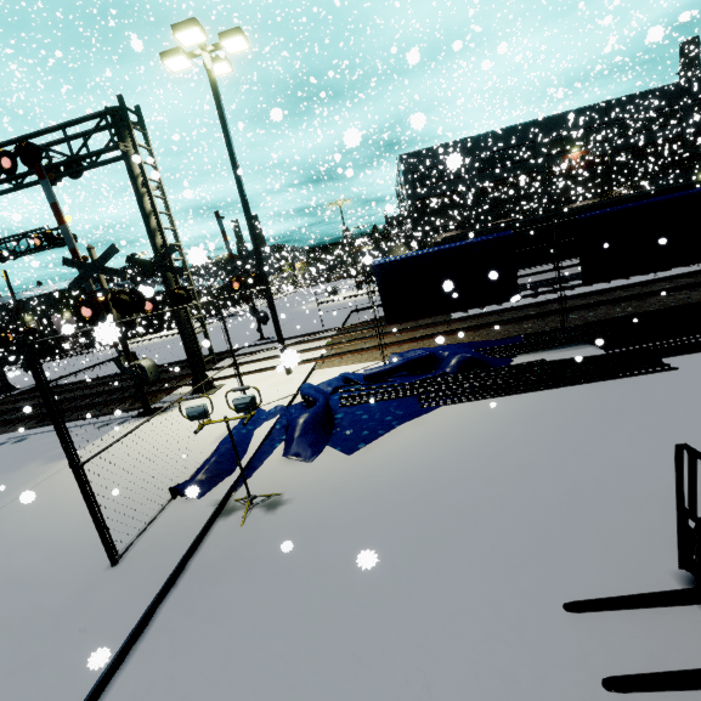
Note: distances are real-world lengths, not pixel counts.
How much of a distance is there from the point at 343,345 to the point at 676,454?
13.3 m

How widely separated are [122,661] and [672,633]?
15.7 feet

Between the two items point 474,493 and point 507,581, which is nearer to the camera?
point 507,581

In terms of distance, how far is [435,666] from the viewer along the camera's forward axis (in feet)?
10.1

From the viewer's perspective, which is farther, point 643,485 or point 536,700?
point 643,485

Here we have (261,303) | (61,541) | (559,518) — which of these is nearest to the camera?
(559,518)

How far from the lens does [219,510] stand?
589 centimetres

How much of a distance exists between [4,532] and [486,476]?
794cm

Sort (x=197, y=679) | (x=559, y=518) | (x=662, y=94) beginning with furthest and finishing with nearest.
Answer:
1. (x=662, y=94)
2. (x=559, y=518)
3. (x=197, y=679)

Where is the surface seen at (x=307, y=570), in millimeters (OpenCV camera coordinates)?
(-484, 2502, 4364)

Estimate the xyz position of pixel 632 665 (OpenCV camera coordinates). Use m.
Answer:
(2.04, 2.28, 2.79)

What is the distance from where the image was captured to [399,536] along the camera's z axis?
15.1 feet

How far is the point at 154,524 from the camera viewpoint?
572 cm

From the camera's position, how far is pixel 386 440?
281 inches

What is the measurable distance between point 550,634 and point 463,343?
29.0ft

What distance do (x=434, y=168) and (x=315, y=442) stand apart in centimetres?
4976

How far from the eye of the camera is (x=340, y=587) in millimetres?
4021

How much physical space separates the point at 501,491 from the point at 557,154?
54685mm

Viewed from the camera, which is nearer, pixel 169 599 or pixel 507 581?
pixel 507 581

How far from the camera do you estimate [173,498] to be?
20.7ft

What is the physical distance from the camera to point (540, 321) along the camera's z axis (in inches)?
504

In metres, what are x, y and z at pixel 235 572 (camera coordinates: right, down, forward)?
(-1.38, 2.66, 4.58)

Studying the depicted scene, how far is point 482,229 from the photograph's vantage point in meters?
23.0
